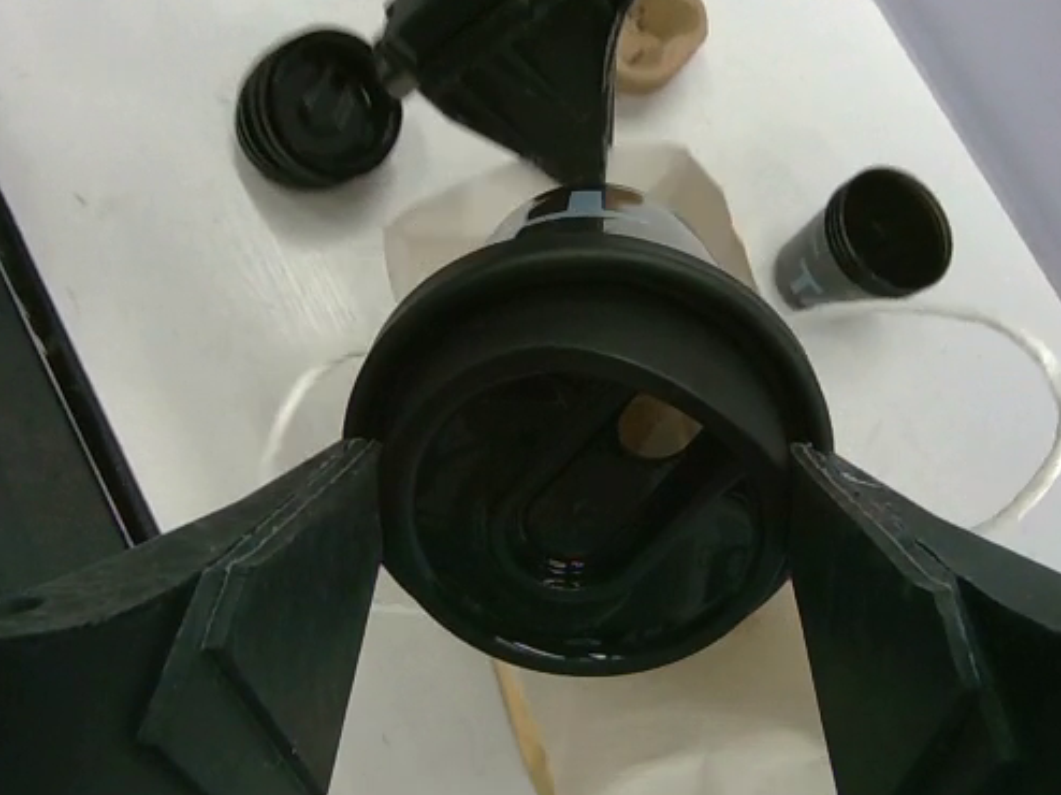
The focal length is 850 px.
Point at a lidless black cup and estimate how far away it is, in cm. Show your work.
Location: (877, 241)
Edge pixels: (786, 244), (948, 226)
Apparent size = sqrt((948 - 786)**2 + (244 - 226)**2) = 163 px
True size ~ 11.1 cm
Depth = focal length * true size / apparent size = 850 * 11.1 / 163 = 57.9 cm
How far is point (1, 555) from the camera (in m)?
0.446
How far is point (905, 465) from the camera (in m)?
0.638
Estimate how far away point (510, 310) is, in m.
0.134
